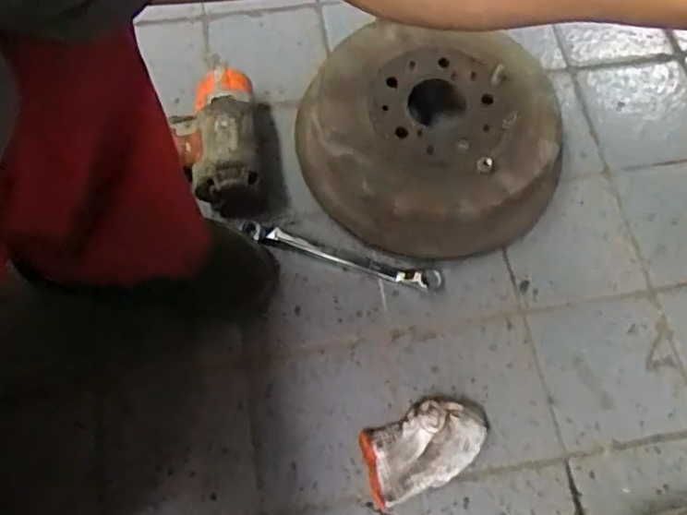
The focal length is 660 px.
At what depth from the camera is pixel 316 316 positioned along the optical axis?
714 mm

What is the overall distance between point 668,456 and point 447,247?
308 mm

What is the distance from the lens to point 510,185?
70.4cm

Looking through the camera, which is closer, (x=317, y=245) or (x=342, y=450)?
(x=342, y=450)

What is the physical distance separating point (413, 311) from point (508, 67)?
0.309 meters

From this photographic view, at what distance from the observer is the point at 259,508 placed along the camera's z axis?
635 millimetres

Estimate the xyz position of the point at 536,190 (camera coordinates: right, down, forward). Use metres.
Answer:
(0.218, -0.076, 0.745)

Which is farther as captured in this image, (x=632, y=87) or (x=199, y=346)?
(x=632, y=87)

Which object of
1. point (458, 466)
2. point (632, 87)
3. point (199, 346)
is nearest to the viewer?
point (458, 466)

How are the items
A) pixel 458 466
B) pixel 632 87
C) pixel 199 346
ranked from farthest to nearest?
pixel 632 87, pixel 199 346, pixel 458 466

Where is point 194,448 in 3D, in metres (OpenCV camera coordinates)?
(-0.150, 0.191, 0.661)

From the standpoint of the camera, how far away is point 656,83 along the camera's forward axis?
86.3cm

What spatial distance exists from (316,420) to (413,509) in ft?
0.418

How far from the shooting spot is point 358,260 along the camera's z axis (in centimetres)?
73.6

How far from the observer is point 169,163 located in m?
0.471

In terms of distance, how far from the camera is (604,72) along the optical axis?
866 millimetres

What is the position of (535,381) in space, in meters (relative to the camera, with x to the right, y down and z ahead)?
(0.205, 0.133, 0.706)

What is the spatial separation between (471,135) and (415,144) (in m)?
0.064

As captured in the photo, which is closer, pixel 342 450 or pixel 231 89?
pixel 342 450

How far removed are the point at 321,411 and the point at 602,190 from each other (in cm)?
43.4

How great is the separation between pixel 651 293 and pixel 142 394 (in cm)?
56.8

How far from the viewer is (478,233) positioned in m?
0.729

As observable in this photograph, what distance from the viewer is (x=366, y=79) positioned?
29.80 inches
